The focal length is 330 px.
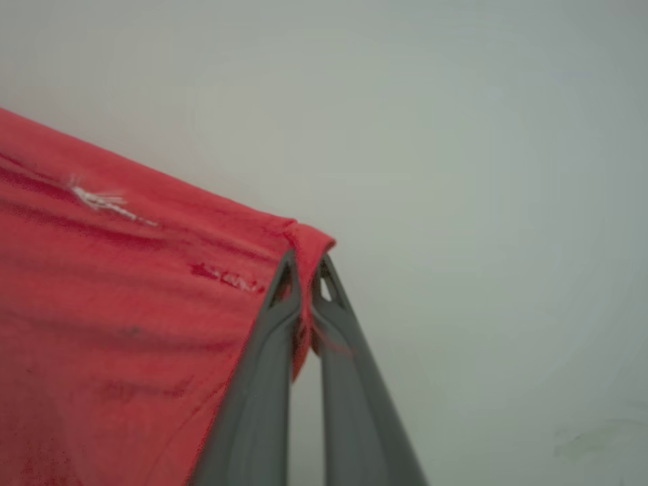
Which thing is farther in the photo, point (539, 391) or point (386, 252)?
point (539, 391)

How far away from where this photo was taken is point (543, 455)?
0.36 metres

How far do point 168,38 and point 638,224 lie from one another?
1.301 ft

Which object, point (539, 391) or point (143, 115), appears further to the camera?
point (539, 391)

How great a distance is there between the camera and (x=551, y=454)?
35.6cm

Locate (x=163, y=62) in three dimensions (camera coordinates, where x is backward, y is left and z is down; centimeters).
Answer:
(-22.5, 11.5, -12.9)

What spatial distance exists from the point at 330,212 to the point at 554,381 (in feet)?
0.89

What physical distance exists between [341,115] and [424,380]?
25.2cm

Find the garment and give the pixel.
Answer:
(73, 304)

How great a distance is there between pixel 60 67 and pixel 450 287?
1.148 feet

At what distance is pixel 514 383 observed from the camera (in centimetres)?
32.1

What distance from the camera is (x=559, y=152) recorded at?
249mm

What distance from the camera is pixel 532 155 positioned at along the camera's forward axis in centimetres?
24.8

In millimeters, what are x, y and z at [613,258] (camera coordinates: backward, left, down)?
(-276, -235, 12)

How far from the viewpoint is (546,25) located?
0.23m

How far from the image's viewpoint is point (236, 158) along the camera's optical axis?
0.25 meters

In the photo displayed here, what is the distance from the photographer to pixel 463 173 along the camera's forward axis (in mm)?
252

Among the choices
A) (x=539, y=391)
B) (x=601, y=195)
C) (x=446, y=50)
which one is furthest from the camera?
(x=539, y=391)
